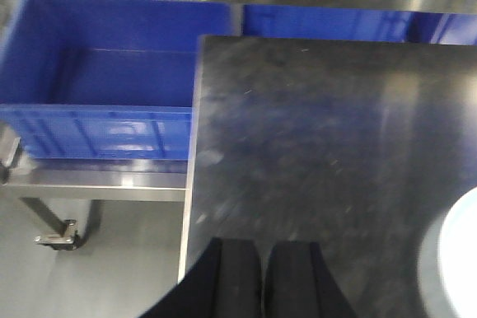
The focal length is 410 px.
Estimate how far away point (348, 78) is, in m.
0.46
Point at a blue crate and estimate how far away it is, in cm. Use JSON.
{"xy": [266, 21], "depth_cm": 94.3}
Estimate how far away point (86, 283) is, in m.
1.16
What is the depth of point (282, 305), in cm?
8.9
